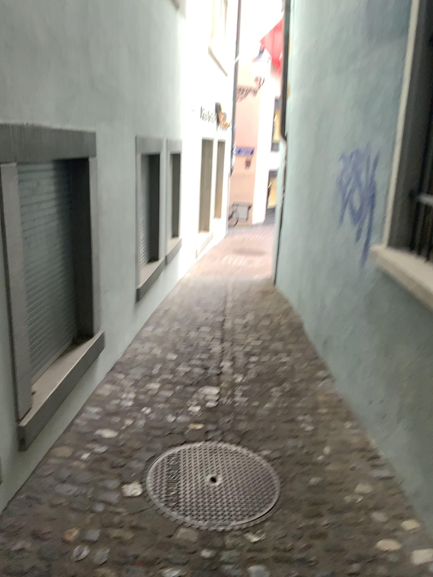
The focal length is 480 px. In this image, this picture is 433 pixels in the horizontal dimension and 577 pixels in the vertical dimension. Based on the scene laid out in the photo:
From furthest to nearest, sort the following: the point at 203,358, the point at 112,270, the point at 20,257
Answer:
1. the point at 203,358
2. the point at 112,270
3. the point at 20,257

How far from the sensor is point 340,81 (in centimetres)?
395

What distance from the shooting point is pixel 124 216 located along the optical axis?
3867 millimetres

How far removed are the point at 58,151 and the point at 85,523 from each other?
1806mm

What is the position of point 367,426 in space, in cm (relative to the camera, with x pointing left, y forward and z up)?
(-91, 287, -86)

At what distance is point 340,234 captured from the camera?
3756 millimetres

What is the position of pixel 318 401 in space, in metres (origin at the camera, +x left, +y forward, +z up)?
(-0.72, 3.38, -0.84)

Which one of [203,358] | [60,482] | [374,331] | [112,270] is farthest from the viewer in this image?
[203,358]

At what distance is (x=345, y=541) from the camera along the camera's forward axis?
6.78 feet

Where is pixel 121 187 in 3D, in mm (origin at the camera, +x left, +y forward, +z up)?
(738, 3771, 748)

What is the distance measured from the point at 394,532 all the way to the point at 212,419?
1.31 m

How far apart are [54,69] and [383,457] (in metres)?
2.59

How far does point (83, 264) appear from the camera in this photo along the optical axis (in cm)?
311

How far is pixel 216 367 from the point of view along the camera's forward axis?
3.94 metres

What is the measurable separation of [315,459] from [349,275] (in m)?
1.37

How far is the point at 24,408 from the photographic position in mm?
2221

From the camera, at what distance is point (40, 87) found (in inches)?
86.3

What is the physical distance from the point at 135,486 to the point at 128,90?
3.06 metres

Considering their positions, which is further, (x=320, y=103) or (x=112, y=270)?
(x=320, y=103)

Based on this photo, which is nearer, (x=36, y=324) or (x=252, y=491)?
(x=252, y=491)

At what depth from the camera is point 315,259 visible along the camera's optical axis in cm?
457

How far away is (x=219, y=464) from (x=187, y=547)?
66 centimetres

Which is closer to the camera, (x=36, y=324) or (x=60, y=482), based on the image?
(x=60, y=482)
